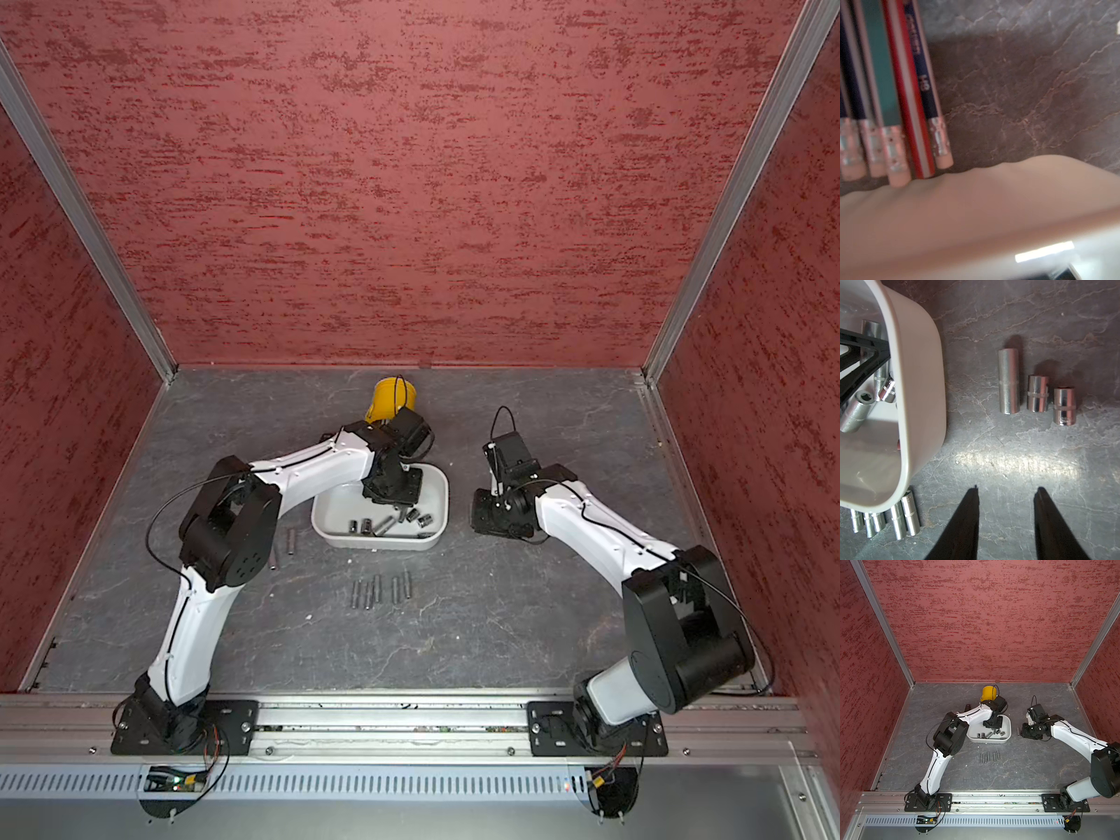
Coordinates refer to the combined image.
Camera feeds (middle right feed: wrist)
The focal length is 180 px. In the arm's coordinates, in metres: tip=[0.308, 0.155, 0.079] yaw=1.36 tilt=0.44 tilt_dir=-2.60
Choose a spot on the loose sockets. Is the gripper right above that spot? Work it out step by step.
Loose sockets: pixel (855, 410)
Spot straight below the gripper: (1029, 446)
Offset right in the image: about -0.184 m
Offset up in the image: about 0.021 m
Image right, in the arm's axes = (cos(yaw), sin(yaw)) = (cos(1.36), sin(1.36)) = (0.209, 0.978)
Image up, in the arm's axes = (-sin(yaw), cos(yaw)) = (-0.978, 0.209)
Move = offset right * image right + offset up * image up = -0.184 * (0.209, 0.978) + 0.021 * (-0.978, 0.209) = (-0.059, -0.176) m
New position = tip + move = (0.308, 0.155) + (-0.059, -0.176) = (0.249, -0.021) m
Distance to move = sqrt((-0.059)^2 + (-0.176)^2) = 0.186 m
Lined up (within 0.02 m)? 0.186 >= 0.02, so no
